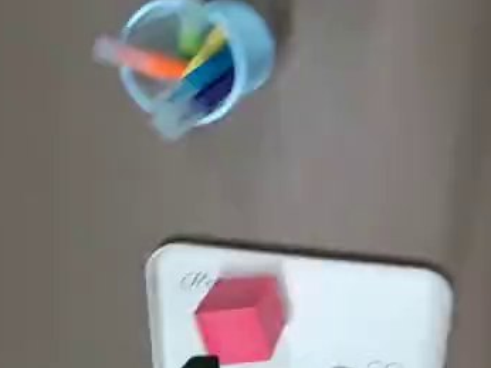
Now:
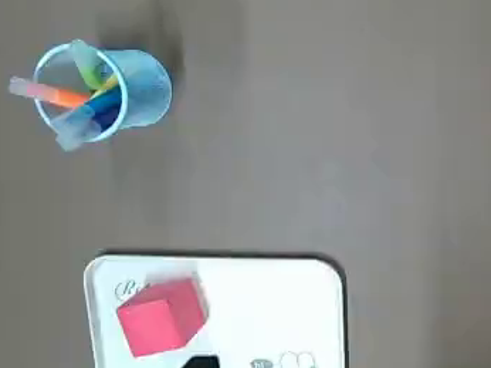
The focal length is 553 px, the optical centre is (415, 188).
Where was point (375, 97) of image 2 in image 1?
out of view
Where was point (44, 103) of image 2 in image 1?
[135, 72]
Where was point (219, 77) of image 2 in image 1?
[335, 47]
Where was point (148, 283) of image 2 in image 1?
[221, 277]
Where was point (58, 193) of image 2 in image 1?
[121, 168]
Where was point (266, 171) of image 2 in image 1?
[378, 164]
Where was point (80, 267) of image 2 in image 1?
[145, 256]
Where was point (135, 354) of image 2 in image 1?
hidden
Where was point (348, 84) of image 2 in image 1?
out of view
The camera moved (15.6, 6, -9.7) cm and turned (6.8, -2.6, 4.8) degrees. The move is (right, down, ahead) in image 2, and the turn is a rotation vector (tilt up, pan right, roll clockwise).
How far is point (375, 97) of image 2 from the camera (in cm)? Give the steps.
Match in image 1: out of view, so can't triangulate
Depth ≈ 59.0 cm
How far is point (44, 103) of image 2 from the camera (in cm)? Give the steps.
Match in image 1: (135, 72)
Lens distortion: small
Without the rotation = (135, 72) rotated by (-6.8, 2.6, -4.8) degrees = (164, 163)
Shift in x = 164 − 44 = 120 px
Pixels from centre = 164 − 415 = -251 px
Depth = (focal length × move right − pixels from centre × move ahead) / shift = (553 × 15.6 − (-251) × (-9.7)) / 120 = (8626.8 − 2434.7) / 120 = 6192.1 / 120 = 51.6 cm
